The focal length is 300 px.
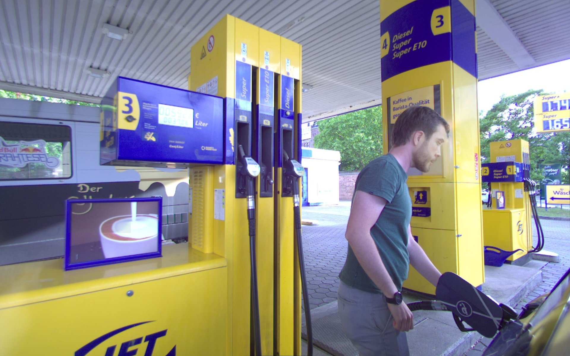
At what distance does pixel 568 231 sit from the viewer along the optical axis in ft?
35.5

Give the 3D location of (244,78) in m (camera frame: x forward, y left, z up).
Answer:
(1.74, 0.24, 0.57)

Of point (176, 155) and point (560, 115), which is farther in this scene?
point (560, 115)

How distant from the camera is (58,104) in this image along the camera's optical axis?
4373 mm

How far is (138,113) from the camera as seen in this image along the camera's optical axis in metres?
1.35

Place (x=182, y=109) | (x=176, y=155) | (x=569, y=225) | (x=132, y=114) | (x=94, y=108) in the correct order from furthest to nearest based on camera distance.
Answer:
(x=569, y=225) → (x=94, y=108) → (x=176, y=155) → (x=182, y=109) → (x=132, y=114)

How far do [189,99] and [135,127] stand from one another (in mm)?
377

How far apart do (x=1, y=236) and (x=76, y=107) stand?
1.96 meters

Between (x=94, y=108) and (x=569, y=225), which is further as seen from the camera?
(x=569, y=225)

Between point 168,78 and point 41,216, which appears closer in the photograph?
point 168,78

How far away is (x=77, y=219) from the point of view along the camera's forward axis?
14.3ft

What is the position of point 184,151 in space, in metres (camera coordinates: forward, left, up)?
(1.48, 0.50, 0.13)

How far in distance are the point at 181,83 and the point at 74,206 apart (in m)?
4.04

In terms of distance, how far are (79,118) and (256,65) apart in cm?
424

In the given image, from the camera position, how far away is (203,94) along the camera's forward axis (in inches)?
53.0

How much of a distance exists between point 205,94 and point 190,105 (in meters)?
0.10

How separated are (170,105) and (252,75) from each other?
435 mm

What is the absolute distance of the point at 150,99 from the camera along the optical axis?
3.91ft

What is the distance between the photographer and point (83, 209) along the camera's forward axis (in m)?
4.38

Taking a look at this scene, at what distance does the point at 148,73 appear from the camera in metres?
1.24

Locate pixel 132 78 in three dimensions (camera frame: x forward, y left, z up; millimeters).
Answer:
(1324, 689, 431)

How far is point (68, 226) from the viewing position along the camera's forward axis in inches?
169

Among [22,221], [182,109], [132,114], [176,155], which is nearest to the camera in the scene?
[132,114]
